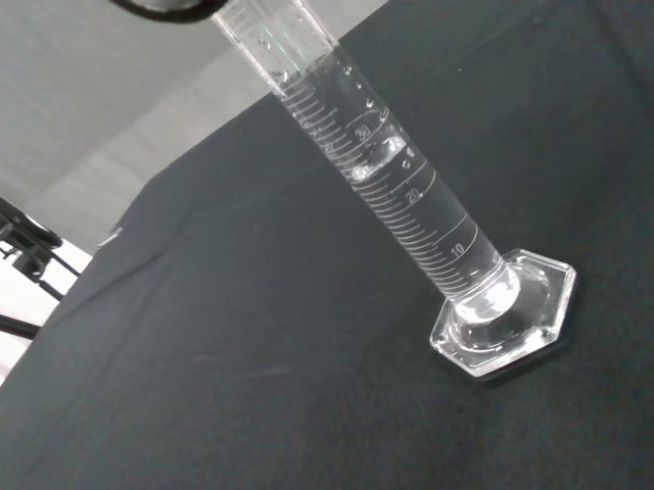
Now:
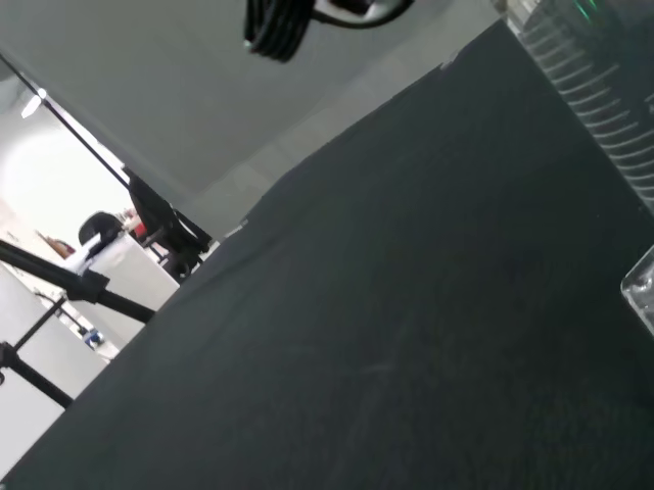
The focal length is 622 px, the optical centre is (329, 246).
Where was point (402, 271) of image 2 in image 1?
[280, 287]
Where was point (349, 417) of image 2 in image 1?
[255, 408]
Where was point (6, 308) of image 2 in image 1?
out of view
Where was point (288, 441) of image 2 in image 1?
[209, 432]
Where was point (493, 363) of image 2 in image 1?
[351, 360]
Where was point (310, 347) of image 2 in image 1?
[212, 355]
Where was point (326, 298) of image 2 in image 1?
[219, 312]
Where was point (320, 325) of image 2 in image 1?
[218, 335]
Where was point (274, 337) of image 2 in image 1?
[177, 348]
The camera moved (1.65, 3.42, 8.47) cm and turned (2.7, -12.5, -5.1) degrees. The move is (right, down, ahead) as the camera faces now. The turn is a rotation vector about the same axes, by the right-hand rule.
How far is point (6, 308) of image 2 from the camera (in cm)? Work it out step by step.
In image 1: out of view, so can't triangulate
Depth ~ 262.9 cm
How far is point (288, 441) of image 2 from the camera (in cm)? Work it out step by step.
In image 1: (209, 432)
Lens distortion: small
Without the rotation = (209, 432) rotated by (-2.7, 12.5, 5.1) degrees = (328, 455)
Shift in x = 328 - 288 = 40 px
Pixels from centre = 328 - 329 = -1 px
Depth = (focal length * move right - pixels from centre * move ahead) / shift = (622 * 1.65 - (-1) * 8.47) / 40 = (1026.3 - (-8.47)) / 40 = 1034.77 / 40 = 25.9 cm
